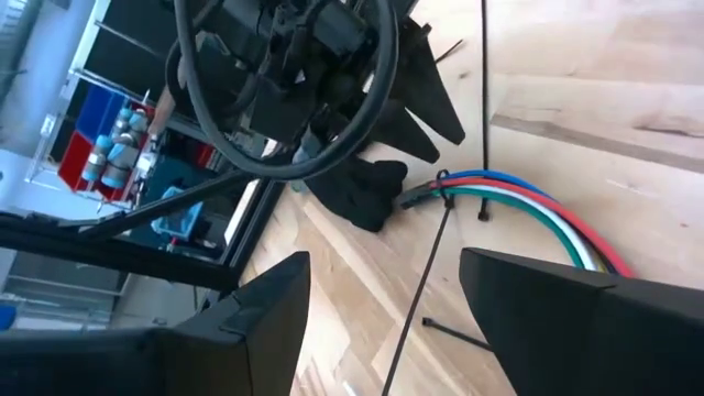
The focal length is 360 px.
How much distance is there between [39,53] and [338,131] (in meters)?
3.976

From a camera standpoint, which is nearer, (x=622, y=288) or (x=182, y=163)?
(x=622, y=288)

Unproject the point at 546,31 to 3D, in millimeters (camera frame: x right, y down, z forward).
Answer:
(148, -130, 271)

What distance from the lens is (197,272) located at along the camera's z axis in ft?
1.869

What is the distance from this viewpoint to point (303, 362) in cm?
37.7

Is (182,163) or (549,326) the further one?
(182,163)

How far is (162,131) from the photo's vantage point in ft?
7.398

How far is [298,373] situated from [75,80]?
384.0cm

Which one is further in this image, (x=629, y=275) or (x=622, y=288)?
(x=629, y=275)

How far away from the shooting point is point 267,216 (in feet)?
1.936

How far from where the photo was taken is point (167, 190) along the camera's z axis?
2.175 metres

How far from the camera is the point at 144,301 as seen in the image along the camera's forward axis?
3.605 metres

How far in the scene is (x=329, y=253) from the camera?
0.409 meters

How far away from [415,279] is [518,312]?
0.209 metres

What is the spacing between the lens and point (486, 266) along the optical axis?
9.5 centimetres

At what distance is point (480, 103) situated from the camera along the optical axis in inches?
11.86

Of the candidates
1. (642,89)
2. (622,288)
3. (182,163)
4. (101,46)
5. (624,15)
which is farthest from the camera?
(101,46)

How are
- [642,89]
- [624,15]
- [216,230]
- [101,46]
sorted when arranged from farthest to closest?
[101,46], [216,230], [624,15], [642,89]

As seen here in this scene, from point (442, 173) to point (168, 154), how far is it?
7.731ft

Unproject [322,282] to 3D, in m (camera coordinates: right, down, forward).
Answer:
(-0.033, 0.091, 0.400)

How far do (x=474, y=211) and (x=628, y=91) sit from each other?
0.117 m

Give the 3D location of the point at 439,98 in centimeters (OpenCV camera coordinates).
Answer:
(6.1, -7.2, 25.1)

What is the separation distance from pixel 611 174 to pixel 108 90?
3535 millimetres
